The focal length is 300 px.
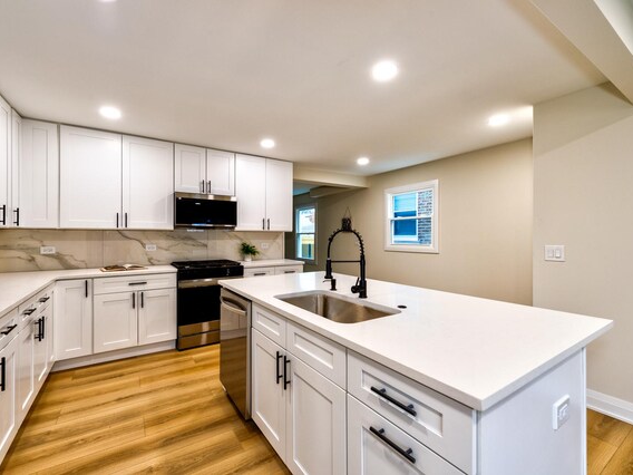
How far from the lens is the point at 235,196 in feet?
12.7

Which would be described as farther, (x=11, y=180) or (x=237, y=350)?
(x=11, y=180)

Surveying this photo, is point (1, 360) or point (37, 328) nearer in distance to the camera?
point (1, 360)

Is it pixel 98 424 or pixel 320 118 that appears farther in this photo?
pixel 320 118

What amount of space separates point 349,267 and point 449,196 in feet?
7.93

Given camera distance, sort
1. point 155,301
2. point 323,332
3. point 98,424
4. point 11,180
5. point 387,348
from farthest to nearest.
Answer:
1. point 155,301
2. point 11,180
3. point 98,424
4. point 323,332
5. point 387,348

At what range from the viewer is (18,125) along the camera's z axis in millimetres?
2591

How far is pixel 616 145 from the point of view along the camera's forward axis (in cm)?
222

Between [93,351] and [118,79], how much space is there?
8.11 ft

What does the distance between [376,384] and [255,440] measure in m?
1.28

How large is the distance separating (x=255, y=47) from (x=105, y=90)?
1314 mm

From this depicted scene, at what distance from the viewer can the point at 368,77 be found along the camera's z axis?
2.11 metres

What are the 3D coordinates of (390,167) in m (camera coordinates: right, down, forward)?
(1.14, -1.09, 4.80)

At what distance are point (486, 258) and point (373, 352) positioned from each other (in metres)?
3.39

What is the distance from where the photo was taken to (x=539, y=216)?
101 inches

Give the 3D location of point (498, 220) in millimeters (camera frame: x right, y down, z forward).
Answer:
(2146, -203, 3713)

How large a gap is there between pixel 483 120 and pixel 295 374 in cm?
281

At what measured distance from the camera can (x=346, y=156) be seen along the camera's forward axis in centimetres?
418

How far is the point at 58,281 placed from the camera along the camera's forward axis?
2.63m

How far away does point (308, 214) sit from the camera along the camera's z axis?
7120 millimetres

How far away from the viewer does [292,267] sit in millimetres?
4257

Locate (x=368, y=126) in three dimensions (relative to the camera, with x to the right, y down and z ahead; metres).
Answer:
(0.51, -1.10, 3.04)

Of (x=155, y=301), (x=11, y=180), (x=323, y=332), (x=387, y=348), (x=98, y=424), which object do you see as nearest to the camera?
(x=387, y=348)
